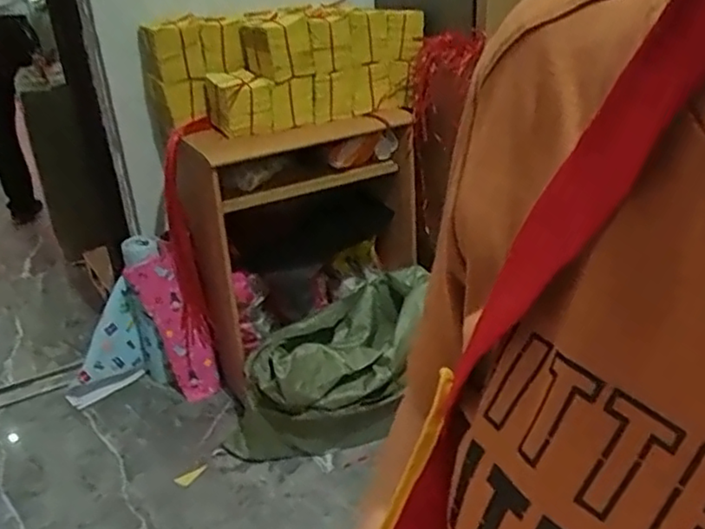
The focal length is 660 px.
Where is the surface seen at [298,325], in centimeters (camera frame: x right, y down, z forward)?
(-15.5, 17.7, 189.6)

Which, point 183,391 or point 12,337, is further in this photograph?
point 12,337

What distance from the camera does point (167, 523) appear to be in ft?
5.42

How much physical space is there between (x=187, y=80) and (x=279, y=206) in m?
0.44

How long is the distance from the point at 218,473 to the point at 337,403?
414mm

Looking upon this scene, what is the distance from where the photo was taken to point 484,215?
244 millimetres

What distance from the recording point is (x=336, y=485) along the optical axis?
175.7 centimetres

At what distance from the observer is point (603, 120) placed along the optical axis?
7.14 inches

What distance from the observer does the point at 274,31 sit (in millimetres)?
1741

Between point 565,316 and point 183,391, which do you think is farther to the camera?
point 183,391

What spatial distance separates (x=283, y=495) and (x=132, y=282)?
81.2 cm

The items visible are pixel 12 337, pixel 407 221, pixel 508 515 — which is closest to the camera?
pixel 508 515

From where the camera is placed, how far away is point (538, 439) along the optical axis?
181 millimetres

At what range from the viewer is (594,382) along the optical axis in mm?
173

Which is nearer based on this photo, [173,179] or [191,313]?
[173,179]

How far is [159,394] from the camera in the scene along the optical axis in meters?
2.12

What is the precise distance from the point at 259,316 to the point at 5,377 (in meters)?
0.91

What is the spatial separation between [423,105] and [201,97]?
65.0 centimetres

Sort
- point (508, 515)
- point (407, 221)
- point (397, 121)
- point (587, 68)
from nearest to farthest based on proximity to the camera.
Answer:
point (508, 515) < point (587, 68) < point (397, 121) < point (407, 221)

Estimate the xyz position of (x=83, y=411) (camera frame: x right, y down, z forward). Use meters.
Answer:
(-0.839, 0.459, 2.047)

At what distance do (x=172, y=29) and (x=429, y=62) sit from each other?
0.73 m

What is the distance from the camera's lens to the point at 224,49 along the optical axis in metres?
1.86

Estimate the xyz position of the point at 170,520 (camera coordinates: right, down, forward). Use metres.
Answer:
(-0.460, 0.648, 1.659)
